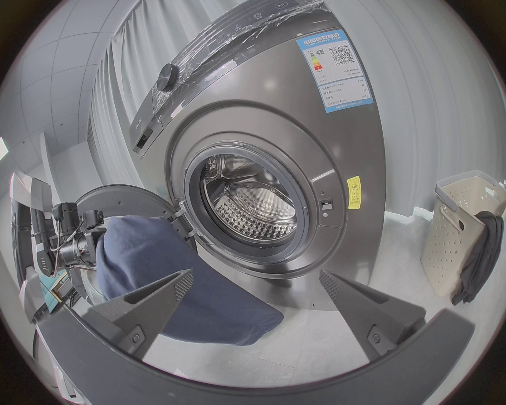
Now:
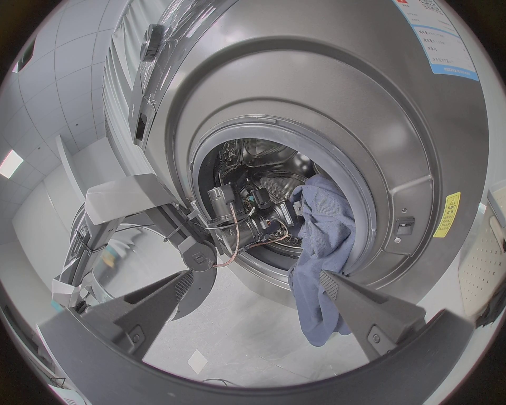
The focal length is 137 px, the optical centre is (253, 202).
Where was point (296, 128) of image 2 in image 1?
[254, 149]
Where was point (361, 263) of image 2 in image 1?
[307, 237]
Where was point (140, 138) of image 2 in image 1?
[140, 147]
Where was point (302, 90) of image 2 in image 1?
[257, 129]
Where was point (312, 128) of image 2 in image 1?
[262, 149]
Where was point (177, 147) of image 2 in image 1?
[174, 157]
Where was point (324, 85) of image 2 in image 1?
[268, 127]
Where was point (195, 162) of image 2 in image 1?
[189, 169]
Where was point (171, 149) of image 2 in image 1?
[169, 159]
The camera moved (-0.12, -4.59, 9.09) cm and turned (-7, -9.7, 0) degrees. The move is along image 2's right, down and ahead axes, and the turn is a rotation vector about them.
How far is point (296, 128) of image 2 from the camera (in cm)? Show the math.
Match in image 1: (254, 149)
Lens distortion: too large to triangulate
Depth by eye ≈ 10.7 cm
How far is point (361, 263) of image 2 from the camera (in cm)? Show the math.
Match in image 1: (307, 237)
Lens distortion: too large to triangulate
Depth by eye ≈ 15.2 cm
